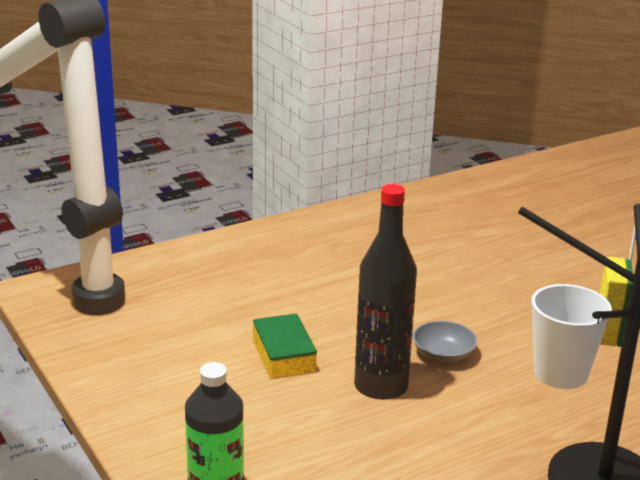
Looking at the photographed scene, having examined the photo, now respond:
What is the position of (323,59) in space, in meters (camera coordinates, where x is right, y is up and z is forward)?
(0.007, 0.377, 2.341)

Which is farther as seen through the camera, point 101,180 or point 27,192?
point 27,192

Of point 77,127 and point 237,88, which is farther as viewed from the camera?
point 237,88

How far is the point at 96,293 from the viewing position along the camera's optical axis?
1691 millimetres

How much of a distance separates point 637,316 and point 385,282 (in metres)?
0.33

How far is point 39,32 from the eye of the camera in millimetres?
1563

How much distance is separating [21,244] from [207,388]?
7.032ft

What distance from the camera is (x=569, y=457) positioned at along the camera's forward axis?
1.41 metres

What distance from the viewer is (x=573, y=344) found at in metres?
1.22

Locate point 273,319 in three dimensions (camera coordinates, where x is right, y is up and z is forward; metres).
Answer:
(-0.068, -0.116, 1.635)

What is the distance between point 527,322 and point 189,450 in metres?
0.62

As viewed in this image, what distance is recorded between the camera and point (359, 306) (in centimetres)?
149.1

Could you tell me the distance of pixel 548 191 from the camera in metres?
2.13

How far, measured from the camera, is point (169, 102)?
4.30 meters

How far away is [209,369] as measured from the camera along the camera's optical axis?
4.260 feet

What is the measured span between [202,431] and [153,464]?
136 mm

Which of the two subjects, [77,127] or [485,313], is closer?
[77,127]
